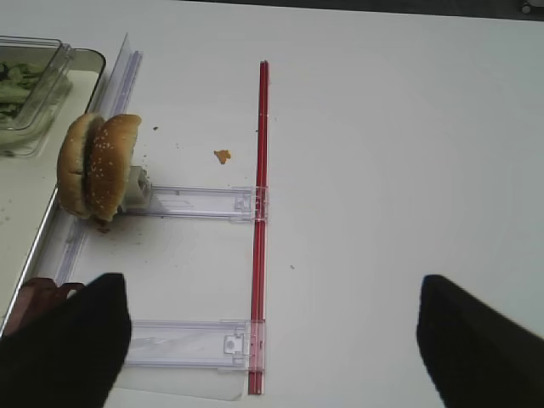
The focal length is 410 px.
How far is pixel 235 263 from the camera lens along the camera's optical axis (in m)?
0.372

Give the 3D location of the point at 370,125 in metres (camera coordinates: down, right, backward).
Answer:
(-0.077, 0.112, -0.486)

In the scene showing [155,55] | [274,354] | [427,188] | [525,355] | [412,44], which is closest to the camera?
[525,355]

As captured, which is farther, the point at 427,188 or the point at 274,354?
the point at 427,188

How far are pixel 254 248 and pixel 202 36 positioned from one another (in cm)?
33.6

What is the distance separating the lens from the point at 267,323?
341 millimetres

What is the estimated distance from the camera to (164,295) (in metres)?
0.350

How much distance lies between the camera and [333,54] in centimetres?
56.3

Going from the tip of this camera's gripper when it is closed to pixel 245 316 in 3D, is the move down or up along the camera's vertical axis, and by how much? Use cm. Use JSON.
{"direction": "down", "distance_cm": 7.1}

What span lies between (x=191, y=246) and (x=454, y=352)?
1.000 feet

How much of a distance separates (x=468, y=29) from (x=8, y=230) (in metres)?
0.634

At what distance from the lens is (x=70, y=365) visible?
0.089 meters

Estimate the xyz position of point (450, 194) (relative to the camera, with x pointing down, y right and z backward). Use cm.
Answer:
(0.3, 18.3, -43.1)

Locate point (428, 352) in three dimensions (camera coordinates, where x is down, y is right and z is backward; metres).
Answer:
(0.043, 0.041, -0.112)

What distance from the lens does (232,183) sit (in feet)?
1.395

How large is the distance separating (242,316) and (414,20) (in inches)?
19.96

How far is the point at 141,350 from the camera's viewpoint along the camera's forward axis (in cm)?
32.3

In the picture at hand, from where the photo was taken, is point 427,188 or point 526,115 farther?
point 526,115

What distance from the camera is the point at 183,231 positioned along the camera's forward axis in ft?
1.273

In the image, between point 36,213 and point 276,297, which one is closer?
point 276,297

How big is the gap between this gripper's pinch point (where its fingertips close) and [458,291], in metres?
0.049

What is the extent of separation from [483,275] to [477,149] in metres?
0.159

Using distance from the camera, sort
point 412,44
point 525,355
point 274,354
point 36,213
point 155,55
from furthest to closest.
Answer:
point 412,44, point 155,55, point 36,213, point 274,354, point 525,355

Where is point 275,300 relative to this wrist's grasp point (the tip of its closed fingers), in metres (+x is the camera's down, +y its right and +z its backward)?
(0.060, 0.001, -0.234)

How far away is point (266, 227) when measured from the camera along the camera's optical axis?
396mm

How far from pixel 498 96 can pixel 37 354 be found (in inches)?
22.53

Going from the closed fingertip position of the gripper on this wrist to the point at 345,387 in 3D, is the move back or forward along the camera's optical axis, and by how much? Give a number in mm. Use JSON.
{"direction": "forward", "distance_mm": 197}
